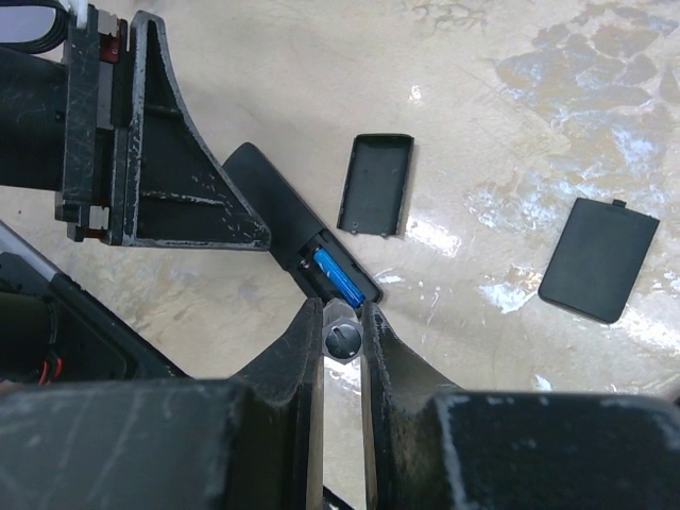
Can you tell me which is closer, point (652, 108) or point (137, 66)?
point (137, 66)

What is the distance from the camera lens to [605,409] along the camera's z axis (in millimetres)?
33

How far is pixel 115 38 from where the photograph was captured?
0.564 ft

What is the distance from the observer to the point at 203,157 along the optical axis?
0.683 ft

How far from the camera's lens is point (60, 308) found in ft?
1.07

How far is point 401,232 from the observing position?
251 millimetres

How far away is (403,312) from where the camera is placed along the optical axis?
0.24 m

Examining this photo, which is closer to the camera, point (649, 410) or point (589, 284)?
point (649, 410)

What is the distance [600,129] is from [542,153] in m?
0.03

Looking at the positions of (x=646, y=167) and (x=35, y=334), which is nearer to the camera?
(x=646, y=167)

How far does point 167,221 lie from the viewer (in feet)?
0.66

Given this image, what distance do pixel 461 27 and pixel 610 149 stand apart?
122 mm

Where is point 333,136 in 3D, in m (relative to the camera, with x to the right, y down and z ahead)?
(-0.010, -0.085, 0.284)

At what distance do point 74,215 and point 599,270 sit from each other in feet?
0.77

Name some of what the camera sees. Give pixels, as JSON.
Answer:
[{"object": "clear-handled screwdriver", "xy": [342, 338]}]

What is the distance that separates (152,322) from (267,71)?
20.8 centimetres

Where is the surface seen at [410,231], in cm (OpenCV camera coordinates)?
(3.7, -1.8, 24.9)

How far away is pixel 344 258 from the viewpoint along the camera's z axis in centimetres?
25.3
